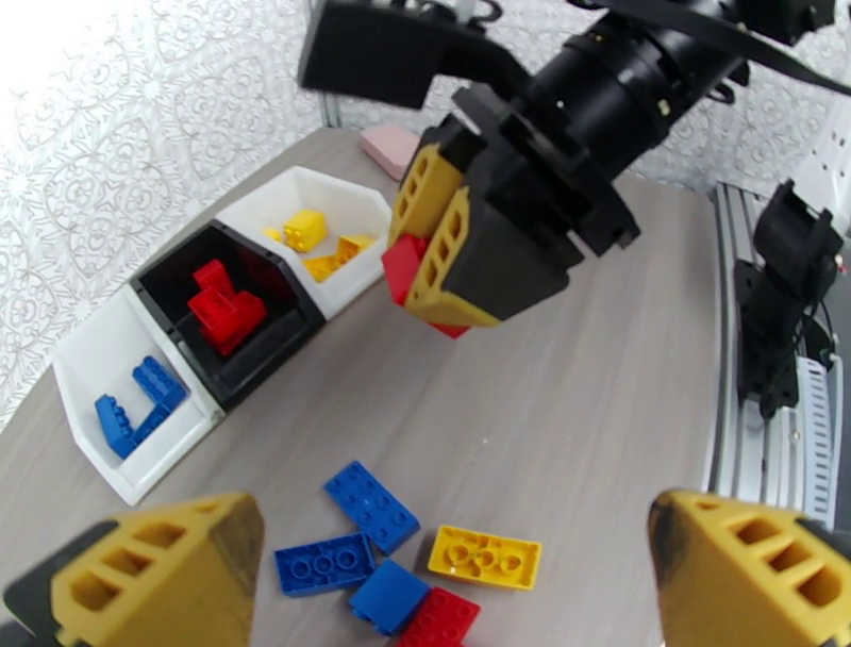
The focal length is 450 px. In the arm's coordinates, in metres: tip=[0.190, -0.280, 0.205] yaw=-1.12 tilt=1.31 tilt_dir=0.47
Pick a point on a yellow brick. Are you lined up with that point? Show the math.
Yellow brick: at (468, 556)
Spot straight below the gripper: (468, 615)
Error right in the image ~ 0.000 m
Error up in the image ~ 0.040 m
Image right, in the arm's axes = (cos(yaw), sin(yaw)) = (cos(-1.12), sin(-1.12)) = (0.436, -0.900)
Image up, in the arm's axes = (-sin(yaw), cos(yaw)) = (0.900, 0.436)
Move = error right * image right + error up * image up = 0.000 * (0.436, -0.900) + 0.040 * (0.900, 0.436) = (0.036, 0.017) m
Target = tip + move = (0.190, -0.280) + (0.036, 0.017) = (0.226, -0.263) m
Distance to move = sqrt(0.036**2 + 0.017**2) = 0.040 m
Lined up (within 0.02 m)? 0.040 >= 0.02, so no
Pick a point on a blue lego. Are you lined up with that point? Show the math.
Blue lego: at (365, 499)
Spot straight below the gripper: (468, 615)
Error right in the image ~ -0.066 m
Error up in the image ~ 0.079 m
Image right, in the arm's axes = (cos(yaw), sin(yaw)) = (cos(-1.12), sin(-1.12)) = (0.436, -0.900)
Image up, in the arm's axes = (-sin(yaw), cos(yaw)) = (0.900, 0.436)
Move = error right * image right + error up * image up = -0.066 * (0.436, -0.900) + 0.079 * (0.900, 0.436) = (0.042, 0.094) m
Target = tip + move = (0.190, -0.280) + (0.042, 0.094) = (0.232, -0.186) m
Distance to move = sqrt(0.042**2 + 0.094**2) = 0.103 m
Lined up (within 0.02 m)? 0.103 >= 0.02, so no
